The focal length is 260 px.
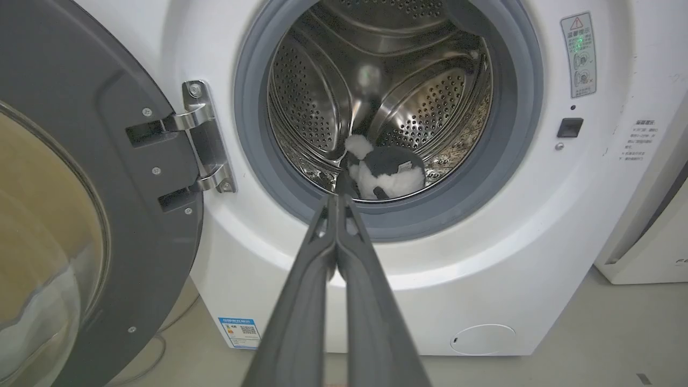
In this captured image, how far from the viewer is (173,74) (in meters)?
0.279

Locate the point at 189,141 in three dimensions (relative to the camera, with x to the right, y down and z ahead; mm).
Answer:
(-170, -52, 295)

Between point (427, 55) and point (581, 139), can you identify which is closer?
point (581, 139)

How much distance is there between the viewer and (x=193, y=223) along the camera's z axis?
1.007 ft

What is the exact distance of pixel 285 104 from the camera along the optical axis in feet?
2.055

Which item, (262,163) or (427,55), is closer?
(262,163)

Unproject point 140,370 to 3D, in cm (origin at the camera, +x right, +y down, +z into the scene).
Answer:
(-43.0, 39.4, 54.8)

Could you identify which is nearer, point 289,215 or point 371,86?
point 289,215

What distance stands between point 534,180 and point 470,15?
8.21 inches

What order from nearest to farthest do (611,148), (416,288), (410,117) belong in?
(611,148) < (416,288) < (410,117)

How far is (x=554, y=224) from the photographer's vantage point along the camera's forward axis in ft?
1.078

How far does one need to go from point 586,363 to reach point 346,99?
2.535 ft

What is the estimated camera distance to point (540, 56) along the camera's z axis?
0.823 ft

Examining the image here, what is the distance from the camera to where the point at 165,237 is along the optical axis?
291 mm

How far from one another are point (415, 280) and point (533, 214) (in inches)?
7.44

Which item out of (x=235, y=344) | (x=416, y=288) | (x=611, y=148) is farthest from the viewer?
(x=235, y=344)

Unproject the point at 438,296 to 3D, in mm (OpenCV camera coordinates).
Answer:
(154, 173, 414)

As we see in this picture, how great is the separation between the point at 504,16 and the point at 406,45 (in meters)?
0.395

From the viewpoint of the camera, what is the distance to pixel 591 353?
0.518 meters

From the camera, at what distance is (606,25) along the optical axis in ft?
0.755

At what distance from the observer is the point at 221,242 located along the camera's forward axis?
385 millimetres

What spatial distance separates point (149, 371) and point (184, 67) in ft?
2.081

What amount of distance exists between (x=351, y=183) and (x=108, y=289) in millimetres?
478
